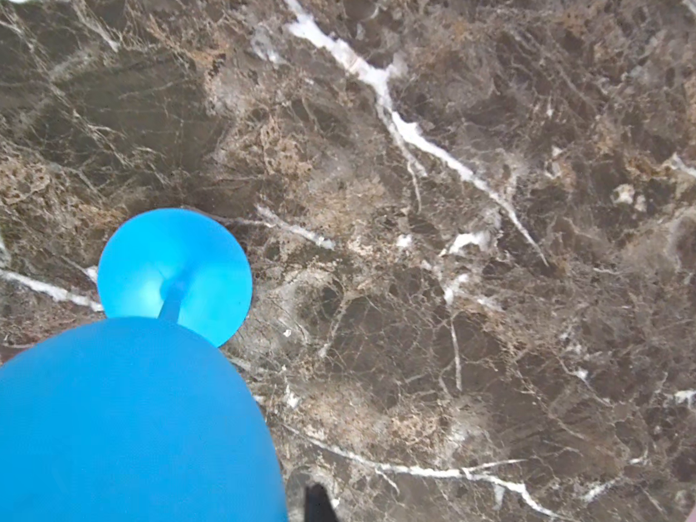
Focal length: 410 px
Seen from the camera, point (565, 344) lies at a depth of 0.290 m.
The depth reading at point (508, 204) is 0.255 m.
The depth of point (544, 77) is 0.248 m.
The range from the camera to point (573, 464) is 0.314 m.
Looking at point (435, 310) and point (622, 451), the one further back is point (622, 451).
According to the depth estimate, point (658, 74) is 0.273 m from the camera.
